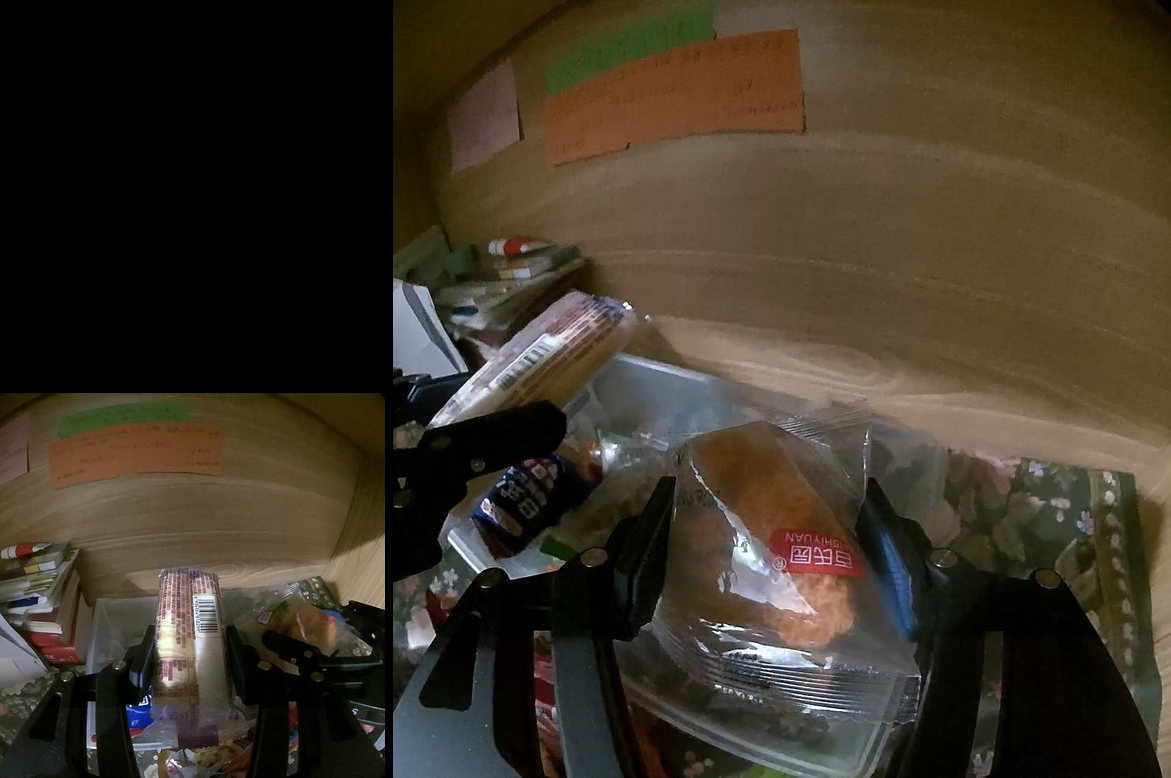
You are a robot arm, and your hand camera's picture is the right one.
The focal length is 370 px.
If you measured from the camera, would the surface at (583,289) or the surface at (738,151) be closer?
the surface at (738,151)
the depth at the surface at (555,336)?
about 115 millimetres
please estimate depth for the surface at (794,94)
about 145 millimetres
the depth at the surface at (629,101)?
about 165 millimetres
Depth estimate for the surface at (965,360), please.
about 212 millimetres
I'd like to know the distance between the surface at (965,360) and the surface at (734,262).
about 158 millimetres
